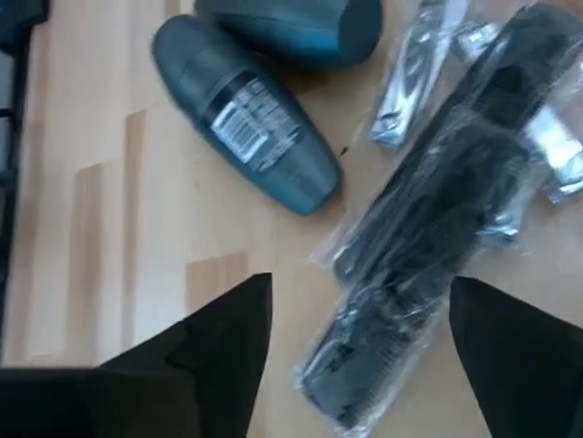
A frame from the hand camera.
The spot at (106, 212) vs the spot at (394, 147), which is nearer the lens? the spot at (394, 147)
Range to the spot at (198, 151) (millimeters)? approx. 221 millimeters
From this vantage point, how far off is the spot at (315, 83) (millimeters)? approx. 196 millimeters
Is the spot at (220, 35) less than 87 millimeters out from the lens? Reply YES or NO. NO
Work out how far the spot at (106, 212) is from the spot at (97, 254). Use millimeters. approx. 25 millimeters
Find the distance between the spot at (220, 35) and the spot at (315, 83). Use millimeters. approx. 49 millimeters
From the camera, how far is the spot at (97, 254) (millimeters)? approx. 238 millimeters
